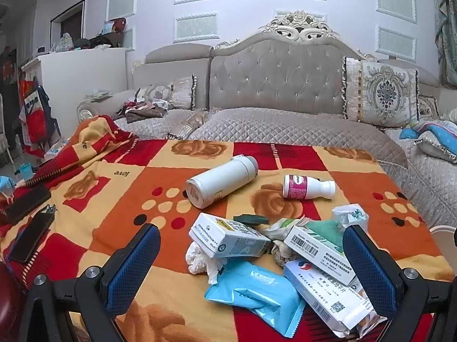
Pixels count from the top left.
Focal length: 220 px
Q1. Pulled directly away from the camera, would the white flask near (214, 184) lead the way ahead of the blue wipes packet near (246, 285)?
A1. Yes.

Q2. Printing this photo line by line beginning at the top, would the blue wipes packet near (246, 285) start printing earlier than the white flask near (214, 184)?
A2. No.

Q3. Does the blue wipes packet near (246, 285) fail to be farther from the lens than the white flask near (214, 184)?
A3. Yes.

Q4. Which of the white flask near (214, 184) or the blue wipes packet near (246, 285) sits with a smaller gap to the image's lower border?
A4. The blue wipes packet.

